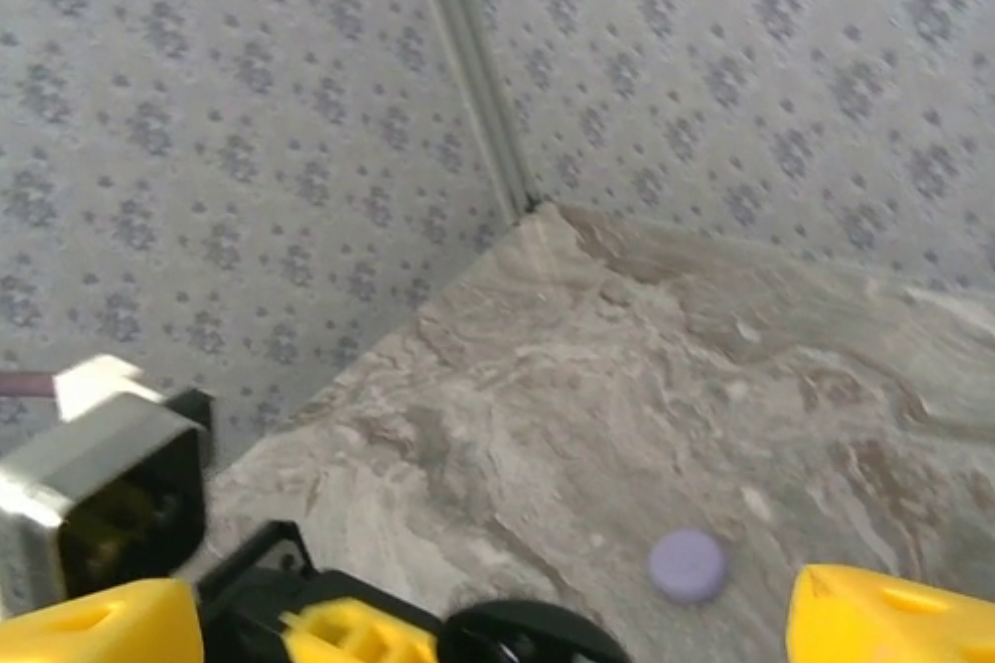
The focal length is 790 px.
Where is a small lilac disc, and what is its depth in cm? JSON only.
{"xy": [683, 567], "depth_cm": 50.5}
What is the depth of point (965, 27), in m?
0.530
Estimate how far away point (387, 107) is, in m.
0.859
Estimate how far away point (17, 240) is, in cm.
65.0
